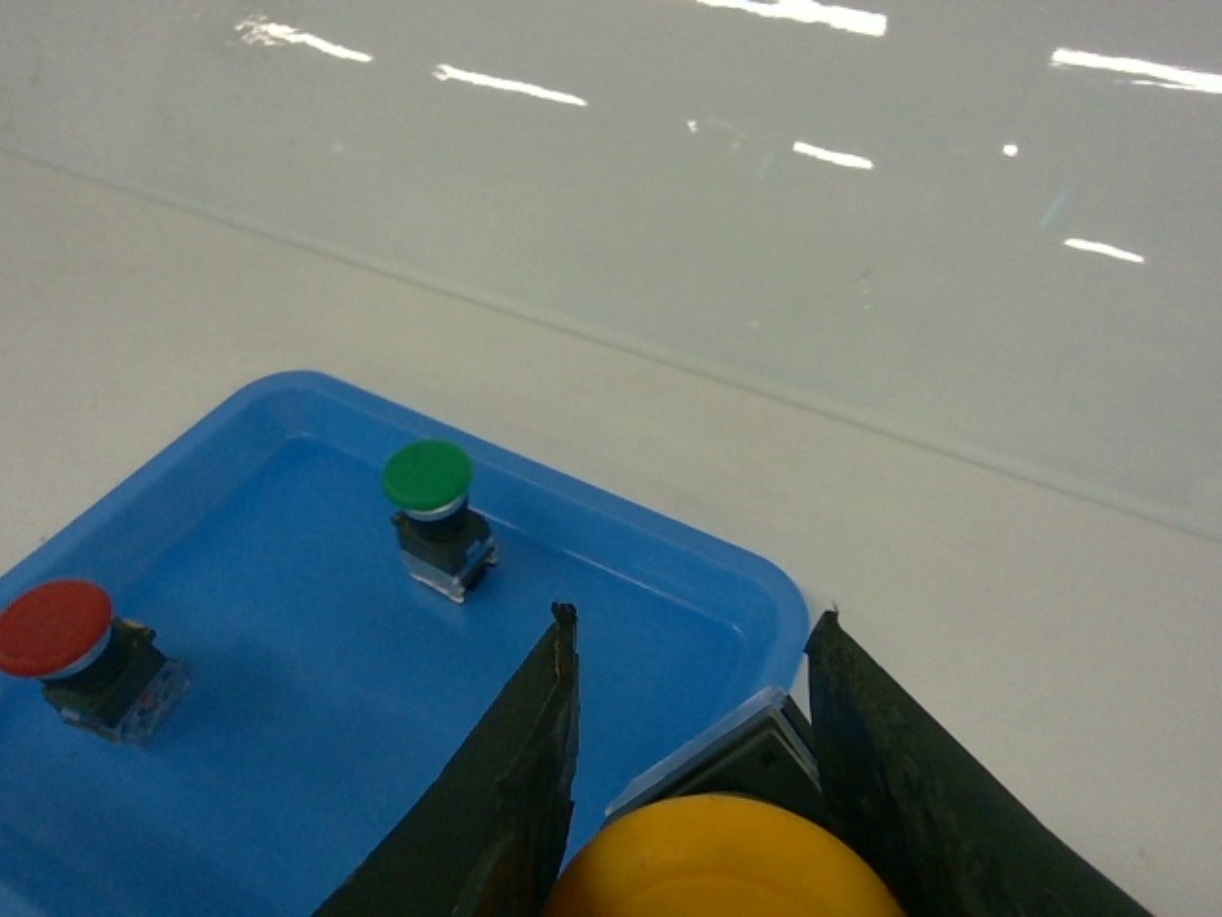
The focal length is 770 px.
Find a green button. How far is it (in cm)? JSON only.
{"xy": [426, 476], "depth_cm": 31.5}
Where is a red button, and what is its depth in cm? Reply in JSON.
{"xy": [58, 621], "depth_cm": 27.0}
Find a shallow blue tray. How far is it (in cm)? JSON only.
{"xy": [340, 679], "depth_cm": 33.6}
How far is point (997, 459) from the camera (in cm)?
44.0
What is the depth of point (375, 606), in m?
0.36
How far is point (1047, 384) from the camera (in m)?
0.42
